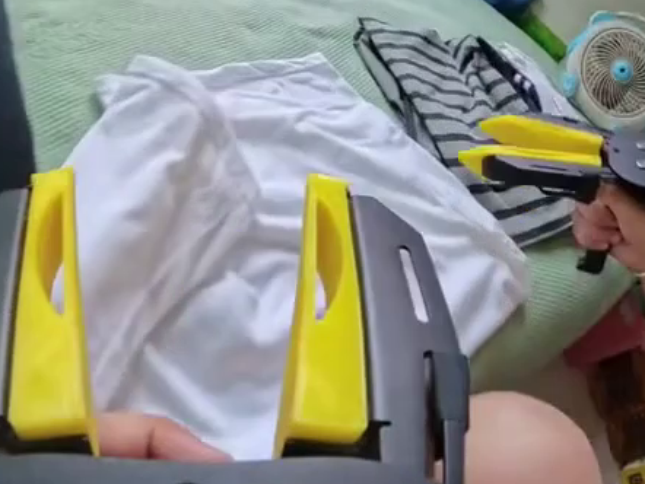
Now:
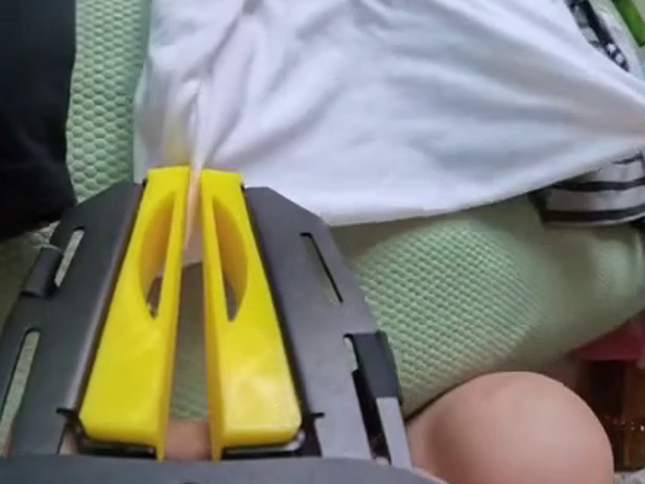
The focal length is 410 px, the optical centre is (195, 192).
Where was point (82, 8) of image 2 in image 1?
[41, 160]
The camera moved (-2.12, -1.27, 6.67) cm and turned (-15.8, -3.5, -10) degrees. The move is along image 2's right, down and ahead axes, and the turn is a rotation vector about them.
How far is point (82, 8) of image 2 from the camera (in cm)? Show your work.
Same point in image 1: (41, 160)
Lens distortion: too large to triangulate
Depth ≈ 30.5 cm
